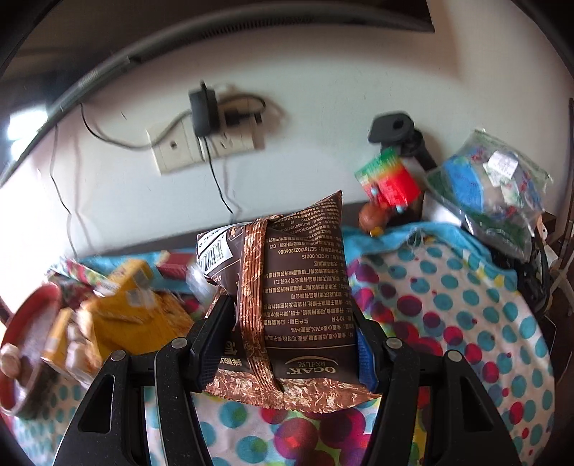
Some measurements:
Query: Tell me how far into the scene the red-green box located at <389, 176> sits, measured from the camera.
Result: Around 252 mm.
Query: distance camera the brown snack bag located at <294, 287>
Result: Around 92 mm.
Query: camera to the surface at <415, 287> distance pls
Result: Around 208 mm.
